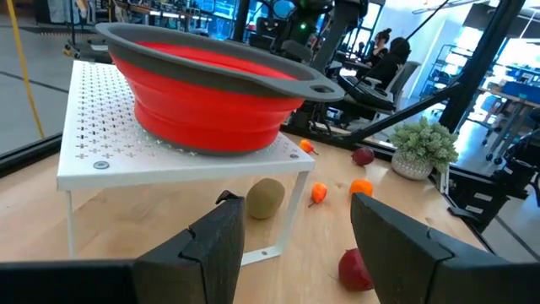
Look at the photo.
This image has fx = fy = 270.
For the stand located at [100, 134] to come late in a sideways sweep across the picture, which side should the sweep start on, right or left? right
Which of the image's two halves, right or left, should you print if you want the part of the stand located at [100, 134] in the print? left
